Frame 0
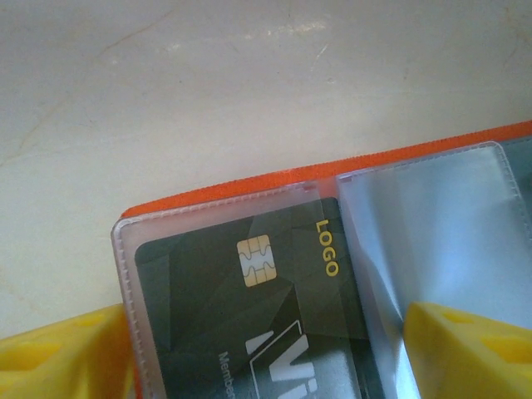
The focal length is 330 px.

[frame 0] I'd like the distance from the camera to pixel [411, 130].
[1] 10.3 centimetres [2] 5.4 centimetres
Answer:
[1] 10.3 centimetres
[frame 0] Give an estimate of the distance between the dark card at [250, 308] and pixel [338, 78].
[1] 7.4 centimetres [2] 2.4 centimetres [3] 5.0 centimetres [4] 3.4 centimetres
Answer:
[1] 7.4 centimetres
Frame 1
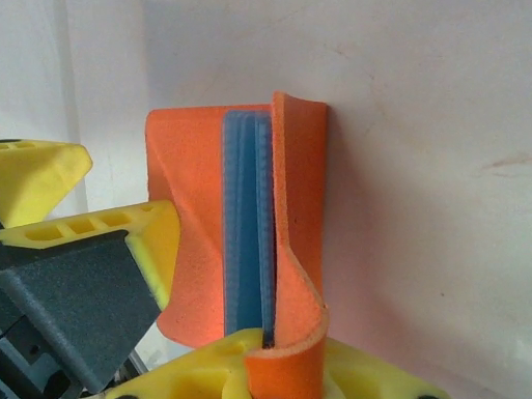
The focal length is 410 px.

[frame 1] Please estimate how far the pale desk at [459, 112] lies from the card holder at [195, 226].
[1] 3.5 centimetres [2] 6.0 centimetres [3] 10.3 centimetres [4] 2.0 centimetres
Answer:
[3] 10.3 centimetres
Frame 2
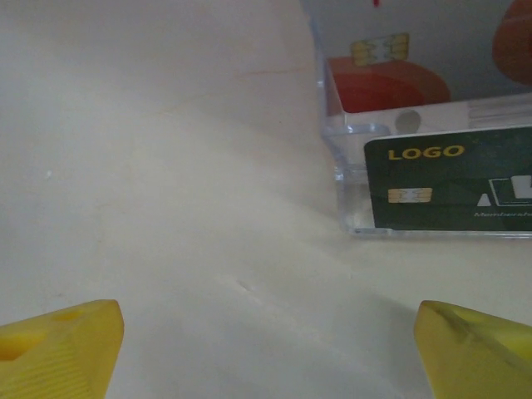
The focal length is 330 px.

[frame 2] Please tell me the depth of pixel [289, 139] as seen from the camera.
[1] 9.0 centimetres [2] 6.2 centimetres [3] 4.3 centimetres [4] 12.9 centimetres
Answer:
[4] 12.9 centimetres
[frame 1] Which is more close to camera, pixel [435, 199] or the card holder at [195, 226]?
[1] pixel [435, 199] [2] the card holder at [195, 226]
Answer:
[1] pixel [435, 199]
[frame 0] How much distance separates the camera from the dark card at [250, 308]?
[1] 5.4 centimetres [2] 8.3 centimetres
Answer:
[2] 8.3 centimetres
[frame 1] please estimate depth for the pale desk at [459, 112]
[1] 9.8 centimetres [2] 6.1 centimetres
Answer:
[1] 9.8 centimetres
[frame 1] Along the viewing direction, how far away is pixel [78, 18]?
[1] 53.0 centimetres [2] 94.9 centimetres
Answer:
[1] 53.0 centimetres
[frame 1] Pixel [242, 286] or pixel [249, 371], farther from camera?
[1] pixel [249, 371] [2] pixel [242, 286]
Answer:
[2] pixel [242, 286]
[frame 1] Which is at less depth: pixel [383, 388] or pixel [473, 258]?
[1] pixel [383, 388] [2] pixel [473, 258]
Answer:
[1] pixel [383, 388]
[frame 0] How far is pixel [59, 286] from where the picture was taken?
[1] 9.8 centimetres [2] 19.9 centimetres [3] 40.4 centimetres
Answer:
[1] 9.8 centimetres
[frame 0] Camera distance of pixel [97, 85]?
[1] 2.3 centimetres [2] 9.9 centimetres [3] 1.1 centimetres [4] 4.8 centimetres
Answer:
[2] 9.9 centimetres
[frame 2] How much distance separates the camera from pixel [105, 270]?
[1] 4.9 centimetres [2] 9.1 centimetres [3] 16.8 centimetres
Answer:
[3] 16.8 centimetres
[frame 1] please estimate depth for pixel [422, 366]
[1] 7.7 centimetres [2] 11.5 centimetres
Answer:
[2] 11.5 centimetres
